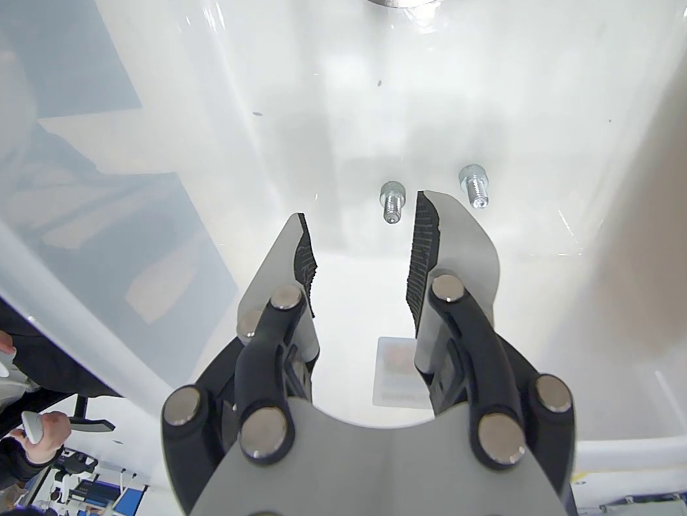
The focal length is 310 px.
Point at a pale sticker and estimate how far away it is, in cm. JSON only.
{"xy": [398, 369], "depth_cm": 13.5}
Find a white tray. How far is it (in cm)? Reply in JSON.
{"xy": [636, 148], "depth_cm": 12.8}
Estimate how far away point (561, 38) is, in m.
0.106
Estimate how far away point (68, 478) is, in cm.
387.2
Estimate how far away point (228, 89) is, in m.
0.128
